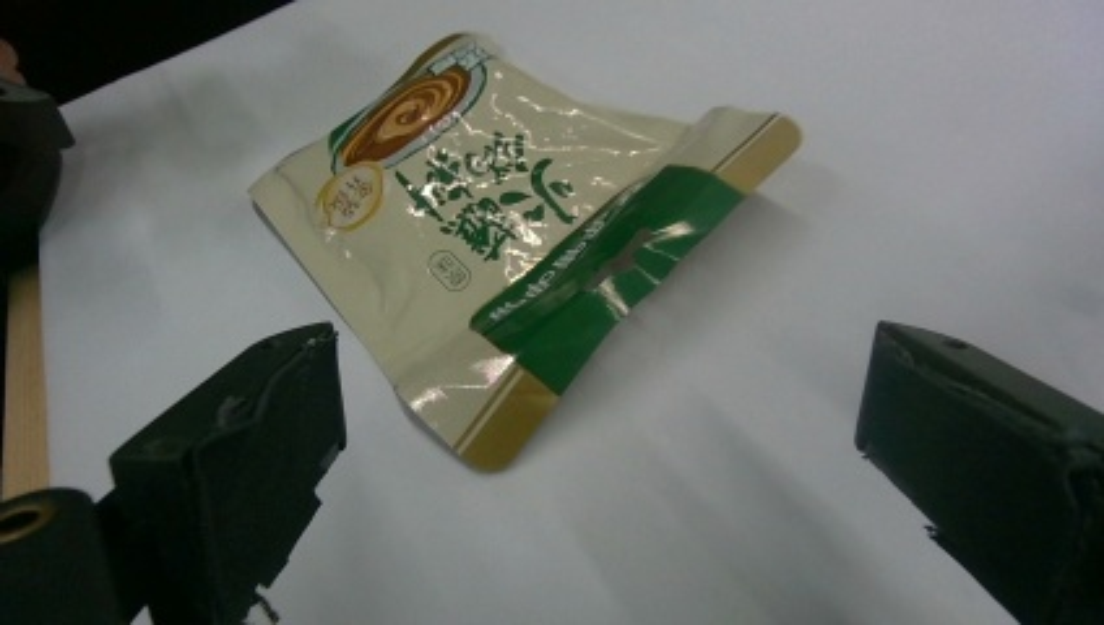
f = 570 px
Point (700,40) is zero inches above the table.
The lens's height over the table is five inches.
